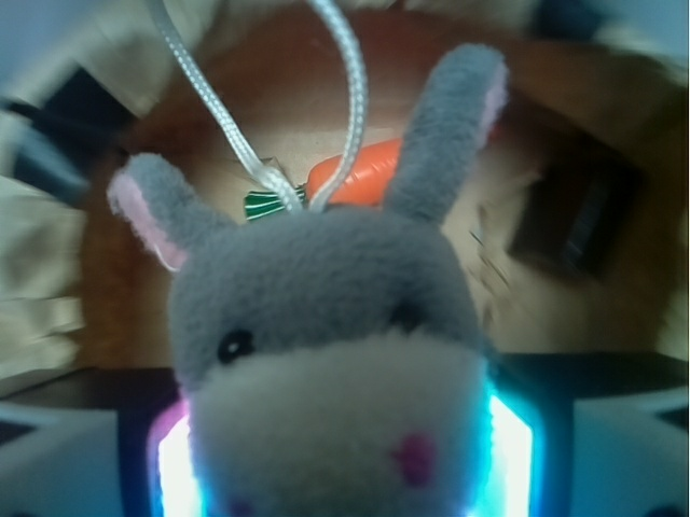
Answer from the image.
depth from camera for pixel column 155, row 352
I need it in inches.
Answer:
7.9 in or so.
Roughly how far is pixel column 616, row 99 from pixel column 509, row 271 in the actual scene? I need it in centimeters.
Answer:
Looks like 10.2 cm.
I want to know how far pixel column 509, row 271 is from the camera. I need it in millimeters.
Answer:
The camera is 180 mm from pixel column 509, row 271.
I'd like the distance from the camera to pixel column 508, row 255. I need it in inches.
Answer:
Somewhere near 7.0 in.
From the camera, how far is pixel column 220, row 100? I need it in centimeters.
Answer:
Roughly 16.9 cm from the viewpoint.
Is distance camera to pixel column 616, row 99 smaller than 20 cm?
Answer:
yes
